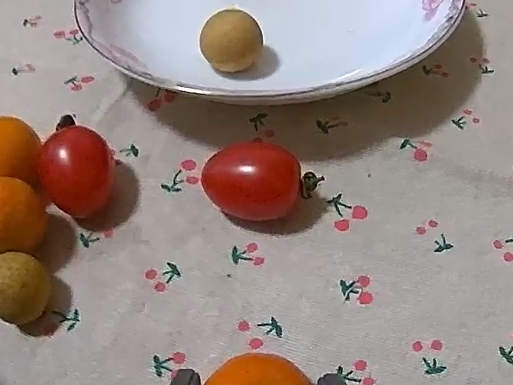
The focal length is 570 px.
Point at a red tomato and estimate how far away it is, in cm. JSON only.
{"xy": [252, 179], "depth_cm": 19.7}
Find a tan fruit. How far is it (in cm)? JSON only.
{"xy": [14, 283], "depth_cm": 18.6}
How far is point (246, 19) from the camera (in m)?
0.23
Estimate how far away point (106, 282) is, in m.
0.21
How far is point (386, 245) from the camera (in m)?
0.21
